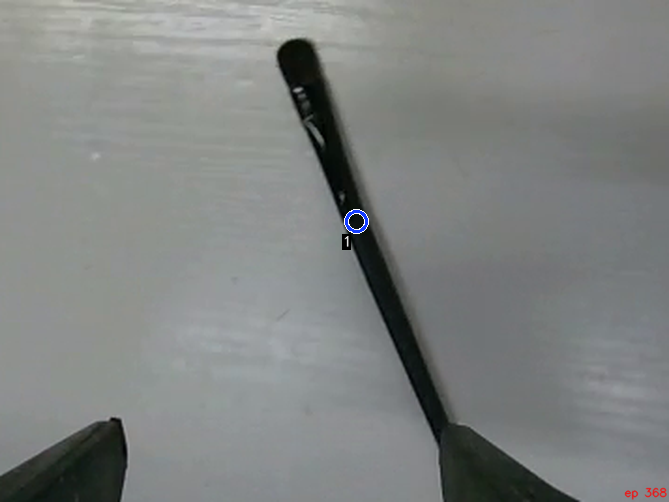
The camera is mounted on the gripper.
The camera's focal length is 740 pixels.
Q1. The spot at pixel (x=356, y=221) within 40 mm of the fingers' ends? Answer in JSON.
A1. {"result": false}

